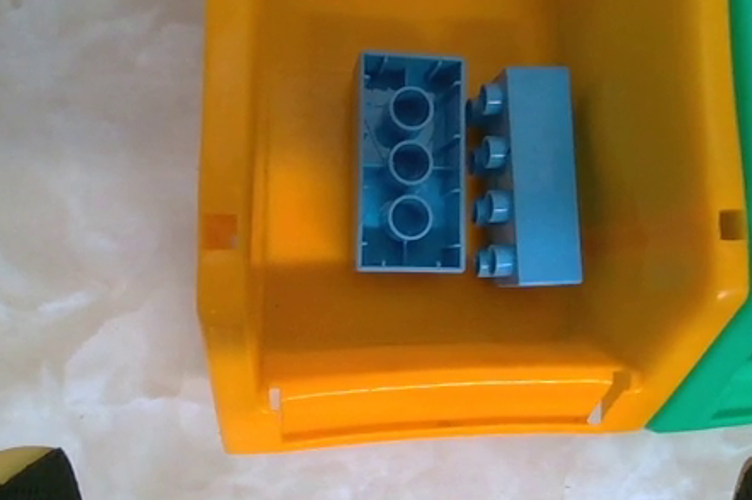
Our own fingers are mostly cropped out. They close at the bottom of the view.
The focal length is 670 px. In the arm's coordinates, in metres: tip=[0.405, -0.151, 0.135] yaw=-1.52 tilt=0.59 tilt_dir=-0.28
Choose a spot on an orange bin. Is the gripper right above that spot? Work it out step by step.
Orange bin: pixel (426, 407)
Spot straight below the gripper: (335, 408)
Gap right in the image ≈ 0.025 m
Gap up in the image ≈ 0.000 m
Image right, in the arm's axes = (cos(yaw), sin(yaw)) = (cos(-1.52), sin(-1.52)) = (0.051, -0.999)
Image up, in the arm's axes = (-sin(yaw), cos(yaw)) = (0.999, 0.051)
Move = gap right · image right + gap up · image up = 0.025 · (0.051, -0.999) + 0.000 · (0.999, 0.051) = (0.001, -0.025) m
New position = tip + move = (0.405, -0.151) + (0.001, -0.025) = (0.406, -0.176) m
Distance to move = √(0.001² + (-0.025)²) = 0.025 m
Lined up (within 0.02 m)? 0.025 ≥ 0.02, so no
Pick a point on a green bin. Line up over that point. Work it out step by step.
Green bin: pixel (749, 373)
Spot straight below the gripper: (335, 408)
Gap right in the image ≈ 0.116 m
Gap up in the image ≈ 0.008 m
Image right, in the arm's axes = (cos(yaw), sin(yaw)) = (cos(-1.52), sin(-1.52)) = (0.051, -0.999)
Image up, in the arm's axes = (-sin(yaw), cos(yaw)) = (0.999, 0.051)
Move = gap right · image right + gap up · image up = 0.116 · (0.051, -0.999) + 0.008 · (0.999, 0.051) = (0.014, -0.115) m
New position = tip + move = (0.405, -0.151) + (0.014, -0.115) = (0.419, -0.266) m
Distance to move = √(0.014² + (-0.115)²) = 0.116 m
Lined up to begin with (within 0.02 m)? 0.116 ≥ 0.02, so no
